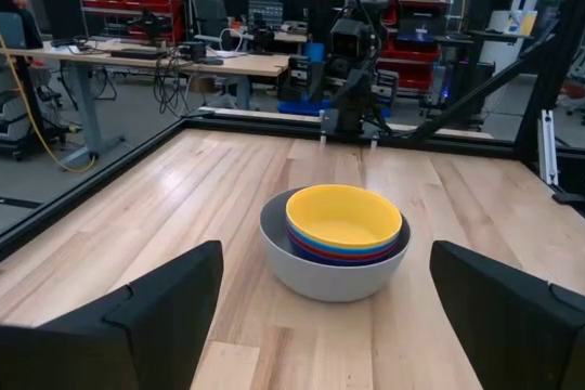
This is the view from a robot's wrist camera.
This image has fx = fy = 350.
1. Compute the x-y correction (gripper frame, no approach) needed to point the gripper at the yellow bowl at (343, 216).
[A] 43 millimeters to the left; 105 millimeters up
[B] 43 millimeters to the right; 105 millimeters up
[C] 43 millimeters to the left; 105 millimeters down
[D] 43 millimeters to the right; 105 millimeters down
D
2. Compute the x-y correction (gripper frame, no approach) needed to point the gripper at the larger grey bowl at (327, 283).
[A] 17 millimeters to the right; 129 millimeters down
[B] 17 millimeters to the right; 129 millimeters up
A
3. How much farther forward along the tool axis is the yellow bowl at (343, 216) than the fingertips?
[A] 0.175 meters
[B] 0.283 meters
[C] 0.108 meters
B
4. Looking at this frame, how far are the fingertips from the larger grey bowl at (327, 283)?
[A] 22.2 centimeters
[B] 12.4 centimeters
A
